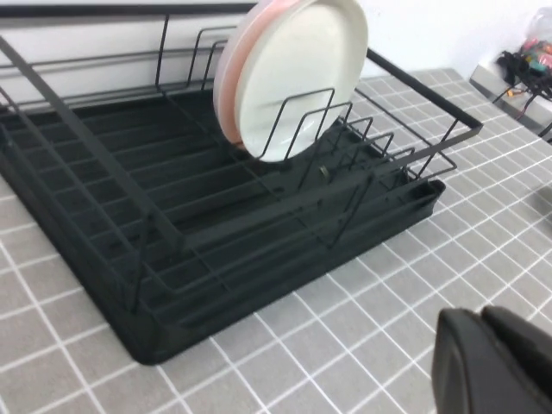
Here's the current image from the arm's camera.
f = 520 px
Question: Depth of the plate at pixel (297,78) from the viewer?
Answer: 534 mm.

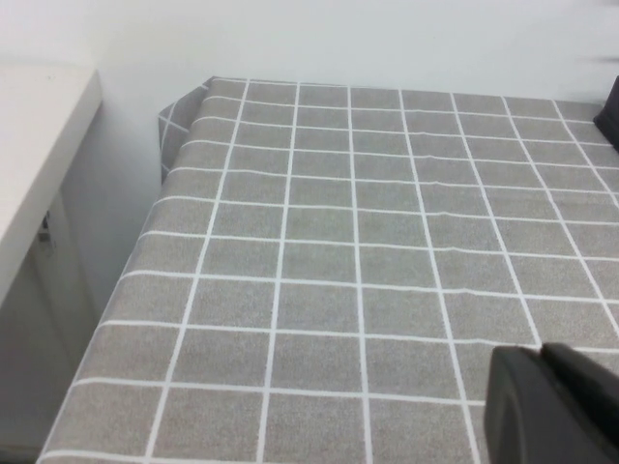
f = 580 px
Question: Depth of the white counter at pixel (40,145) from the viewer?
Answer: 438 mm.

